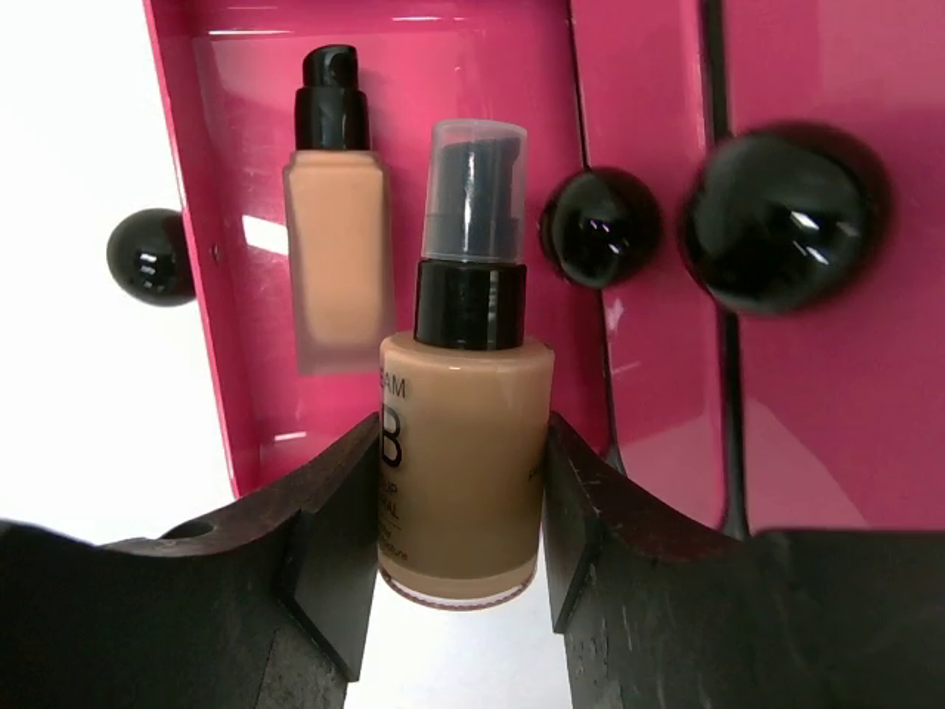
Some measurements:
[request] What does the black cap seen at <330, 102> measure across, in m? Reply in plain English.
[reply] The span of the black cap seen at <330, 102> from edge to edge is 0.021 metres.
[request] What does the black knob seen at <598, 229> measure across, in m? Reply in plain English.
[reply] The span of the black knob seen at <598, 229> from edge to edge is 0.028 metres.
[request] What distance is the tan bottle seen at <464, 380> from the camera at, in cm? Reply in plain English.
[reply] The tan bottle seen at <464, 380> sits 10.6 centimetres from the camera.
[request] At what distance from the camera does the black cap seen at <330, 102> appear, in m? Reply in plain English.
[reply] The black cap seen at <330, 102> sits 0.171 metres from the camera.
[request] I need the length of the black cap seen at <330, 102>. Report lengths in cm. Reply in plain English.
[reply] The length of the black cap seen at <330, 102> is about 2.9 centimetres.
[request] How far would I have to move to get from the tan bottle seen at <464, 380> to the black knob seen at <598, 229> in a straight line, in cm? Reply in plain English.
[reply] The estimated distance from the black knob seen at <598, 229> to the tan bottle seen at <464, 380> is 5.2 centimetres.
